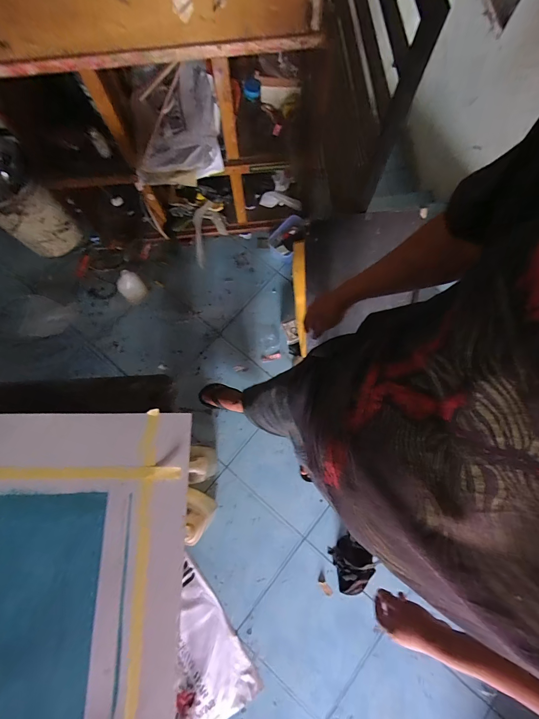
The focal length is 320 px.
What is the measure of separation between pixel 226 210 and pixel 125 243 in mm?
503

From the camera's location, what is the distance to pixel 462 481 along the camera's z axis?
203 mm

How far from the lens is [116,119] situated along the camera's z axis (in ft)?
3.254

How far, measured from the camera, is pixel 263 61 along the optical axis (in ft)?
3.356

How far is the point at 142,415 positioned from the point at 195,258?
114.0cm

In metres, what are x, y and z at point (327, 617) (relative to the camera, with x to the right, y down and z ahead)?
(0.211, 0.930, 1.162)

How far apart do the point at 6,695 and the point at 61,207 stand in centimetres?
145.5

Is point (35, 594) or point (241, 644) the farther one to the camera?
point (241, 644)

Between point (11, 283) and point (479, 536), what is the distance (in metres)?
1.781

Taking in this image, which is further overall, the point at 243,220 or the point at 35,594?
the point at 243,220

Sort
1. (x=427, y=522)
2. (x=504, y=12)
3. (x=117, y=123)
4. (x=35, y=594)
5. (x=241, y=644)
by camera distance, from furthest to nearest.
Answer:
1. (x=504, y=12)
2. (x=241, y=644)
3. (x=117, y=123)
4. (x=35, y=594)
5. (x=427, y=522)

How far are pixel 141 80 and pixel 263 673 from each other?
2.044 metres

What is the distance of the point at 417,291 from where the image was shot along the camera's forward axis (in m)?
0.463

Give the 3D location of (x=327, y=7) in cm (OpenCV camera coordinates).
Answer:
(15.7, -95.2, 87.1)

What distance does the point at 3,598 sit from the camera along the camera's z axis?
0.525m

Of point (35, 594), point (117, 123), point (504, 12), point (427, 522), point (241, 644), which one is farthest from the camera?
point (504, 12)

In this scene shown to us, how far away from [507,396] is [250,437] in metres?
1.142

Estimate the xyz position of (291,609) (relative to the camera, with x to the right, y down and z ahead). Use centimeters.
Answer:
(7.9, 90.3, 116.7)

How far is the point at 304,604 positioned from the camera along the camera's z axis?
1.168 meters

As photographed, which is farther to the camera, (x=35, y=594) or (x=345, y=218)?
(x=345, y=218)

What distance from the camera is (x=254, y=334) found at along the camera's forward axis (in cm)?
140.2

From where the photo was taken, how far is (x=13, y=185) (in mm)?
1172

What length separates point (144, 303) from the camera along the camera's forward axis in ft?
4.597
